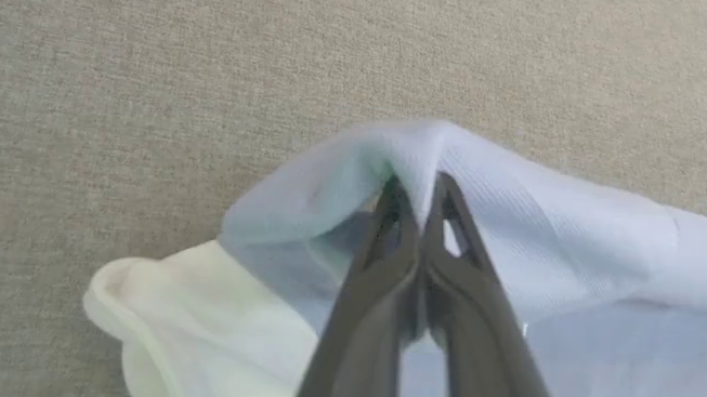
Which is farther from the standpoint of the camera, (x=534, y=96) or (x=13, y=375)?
(x=534, y=96)

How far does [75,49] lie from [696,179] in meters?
0.352

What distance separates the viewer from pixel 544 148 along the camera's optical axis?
27.6 centimetres

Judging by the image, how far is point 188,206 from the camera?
0.204 meters

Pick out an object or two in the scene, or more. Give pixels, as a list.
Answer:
- pinched fabric (534, 225)

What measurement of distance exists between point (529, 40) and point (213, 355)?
235 mm

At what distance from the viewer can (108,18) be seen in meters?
0.207

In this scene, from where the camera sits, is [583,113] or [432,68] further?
[583,113]

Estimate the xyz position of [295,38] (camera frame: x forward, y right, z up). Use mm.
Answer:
(234, -26, 72)

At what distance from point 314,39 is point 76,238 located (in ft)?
0.409

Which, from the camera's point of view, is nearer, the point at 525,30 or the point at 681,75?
the point at 525,30

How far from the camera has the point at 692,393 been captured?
0.921 feet

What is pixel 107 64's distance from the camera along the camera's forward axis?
203 millimetres

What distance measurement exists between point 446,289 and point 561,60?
26.3cm

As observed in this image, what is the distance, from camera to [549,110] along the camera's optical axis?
28.4 cm

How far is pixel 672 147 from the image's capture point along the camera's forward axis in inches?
12.66

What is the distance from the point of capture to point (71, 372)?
0.182 metres

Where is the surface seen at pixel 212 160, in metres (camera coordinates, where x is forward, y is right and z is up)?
(0.210, -0.054, 0.015)
